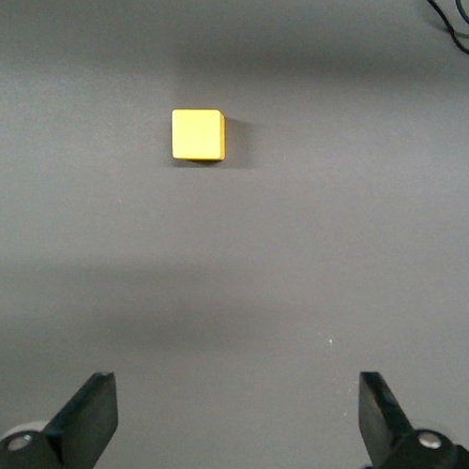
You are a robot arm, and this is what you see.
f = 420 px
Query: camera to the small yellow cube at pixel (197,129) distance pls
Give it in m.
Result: The range from the camera to the small yellow cube at pixel (197,129) is 0.43 m.
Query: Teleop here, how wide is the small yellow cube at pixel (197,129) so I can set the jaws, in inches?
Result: Edge to edge, the small yellow cube at pixel (197,129) spans 2 in.
